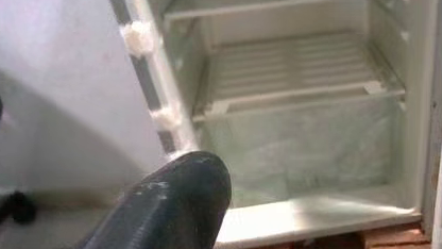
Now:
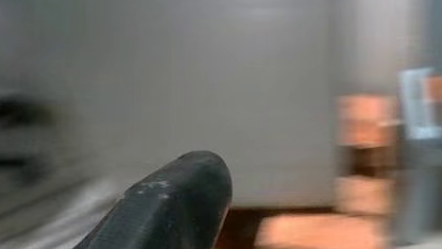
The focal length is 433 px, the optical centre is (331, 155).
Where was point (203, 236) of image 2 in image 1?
on the gripper
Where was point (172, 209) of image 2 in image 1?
on the gripper
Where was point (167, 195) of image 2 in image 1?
on the gripper
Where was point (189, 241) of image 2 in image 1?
on the gripper
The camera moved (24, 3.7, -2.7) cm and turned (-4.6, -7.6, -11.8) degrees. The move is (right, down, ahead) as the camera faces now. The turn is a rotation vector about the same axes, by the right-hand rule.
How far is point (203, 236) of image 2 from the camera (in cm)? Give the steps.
Same point in image 1: it moves with the camera, so can't triangulate
Estimated depth ≈ 8.4 cm
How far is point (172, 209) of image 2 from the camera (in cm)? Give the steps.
Same point in image 1: it moves with the camera, so can't triangulate
Estimated depth ≈ 7.0 cm
